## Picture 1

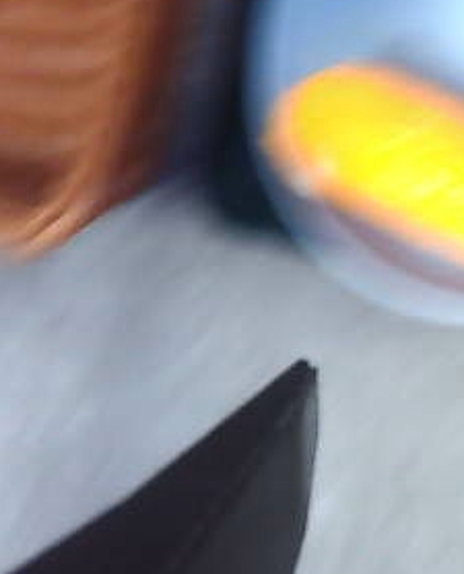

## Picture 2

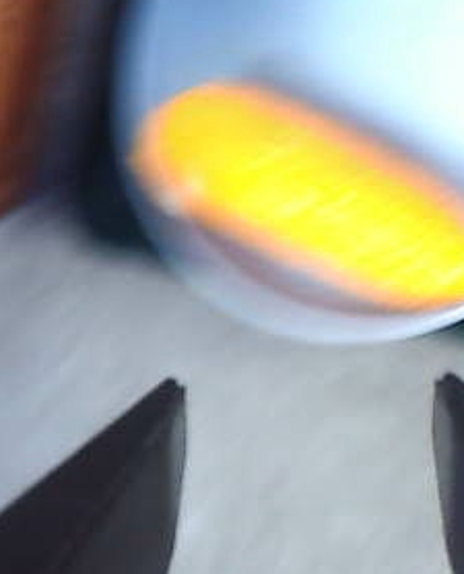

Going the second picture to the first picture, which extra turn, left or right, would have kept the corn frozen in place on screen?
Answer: right
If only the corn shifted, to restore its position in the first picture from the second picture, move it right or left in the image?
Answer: right
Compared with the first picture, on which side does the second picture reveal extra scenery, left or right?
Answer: right
